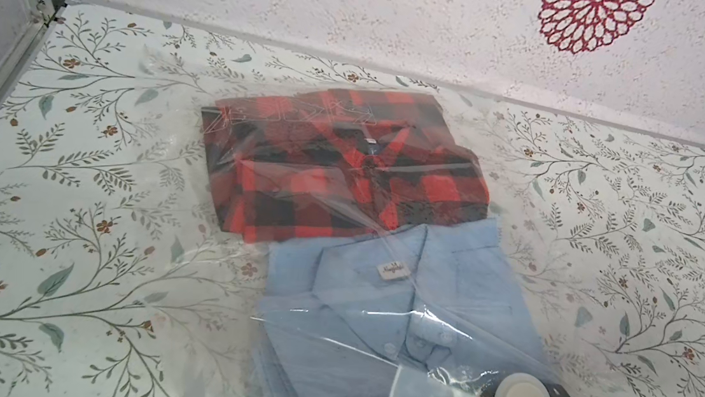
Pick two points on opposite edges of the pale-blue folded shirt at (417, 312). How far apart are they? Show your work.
True size: about 27.7 cm
Edge pixels: (264, 333), (524, 298)
Size in pixels = sqrt((524 - 264)^2 + (333 - 298)^2) = 262 px
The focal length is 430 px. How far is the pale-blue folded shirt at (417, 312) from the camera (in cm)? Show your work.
Distance = focal length * true size / size in pixels = 430 * 27.7 / 262 = 45.5 cm
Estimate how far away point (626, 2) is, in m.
0.62
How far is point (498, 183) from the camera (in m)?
0.58
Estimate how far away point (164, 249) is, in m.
0.40
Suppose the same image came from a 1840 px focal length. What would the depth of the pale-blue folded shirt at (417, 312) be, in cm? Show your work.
Distance = focal length * true size / size in pixels = 1840 * 27.7 / 262 = 194.5 cm
